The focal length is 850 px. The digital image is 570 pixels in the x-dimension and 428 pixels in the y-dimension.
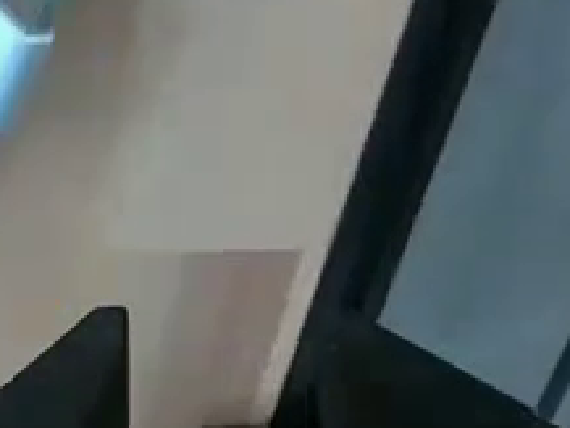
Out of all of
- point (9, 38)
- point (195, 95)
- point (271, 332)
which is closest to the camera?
point (9, 38)

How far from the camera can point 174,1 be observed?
0.139m

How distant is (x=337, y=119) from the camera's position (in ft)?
0.560

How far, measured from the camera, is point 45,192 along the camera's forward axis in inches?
5.67

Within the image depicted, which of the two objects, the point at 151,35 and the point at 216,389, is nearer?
the point at 151,35

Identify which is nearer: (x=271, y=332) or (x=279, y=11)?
(x=279, y=11)

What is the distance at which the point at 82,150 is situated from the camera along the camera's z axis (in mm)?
144

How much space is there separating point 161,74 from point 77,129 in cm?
1.7

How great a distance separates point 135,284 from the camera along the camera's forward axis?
0.166 m

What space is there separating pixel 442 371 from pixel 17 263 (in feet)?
0.286

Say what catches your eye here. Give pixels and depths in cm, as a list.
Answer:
- white USB plug (1, 40): 12.1 cm

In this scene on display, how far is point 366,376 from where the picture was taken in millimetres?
88

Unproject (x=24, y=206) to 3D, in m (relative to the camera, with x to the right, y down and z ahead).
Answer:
(-0.045, -0.001, 0.143)

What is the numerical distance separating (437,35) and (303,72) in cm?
3.1

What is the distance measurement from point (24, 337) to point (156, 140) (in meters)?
0.046

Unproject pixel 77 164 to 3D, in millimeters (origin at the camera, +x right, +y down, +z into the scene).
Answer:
(-36, -9, 145)

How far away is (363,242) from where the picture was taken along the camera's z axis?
0.193 meters

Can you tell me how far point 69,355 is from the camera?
86 mm
